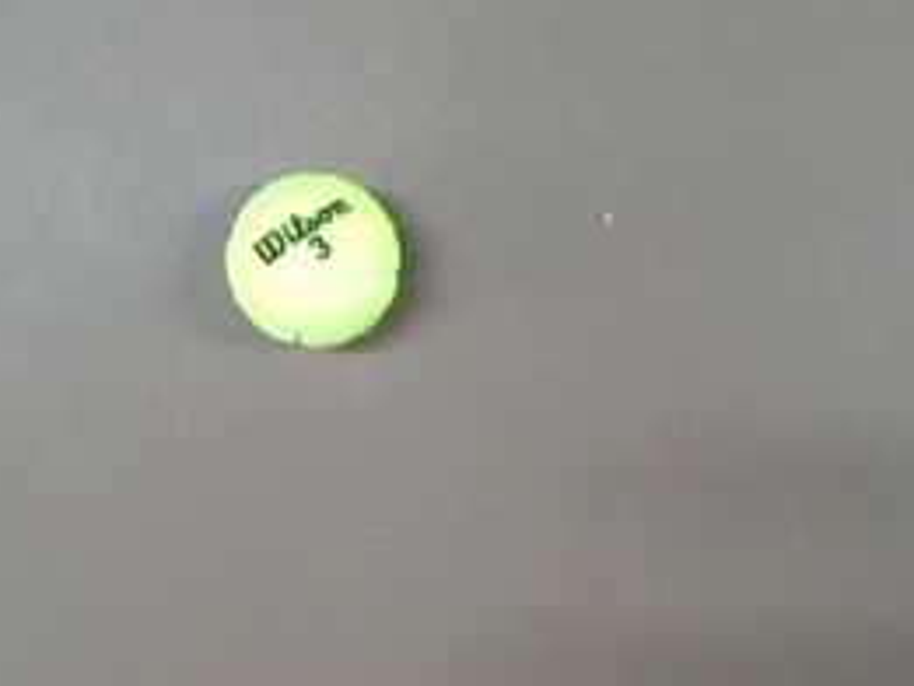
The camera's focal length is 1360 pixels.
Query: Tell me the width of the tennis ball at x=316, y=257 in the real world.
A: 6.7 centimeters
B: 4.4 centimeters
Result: A
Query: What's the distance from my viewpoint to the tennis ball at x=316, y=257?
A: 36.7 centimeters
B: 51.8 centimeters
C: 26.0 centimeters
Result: B
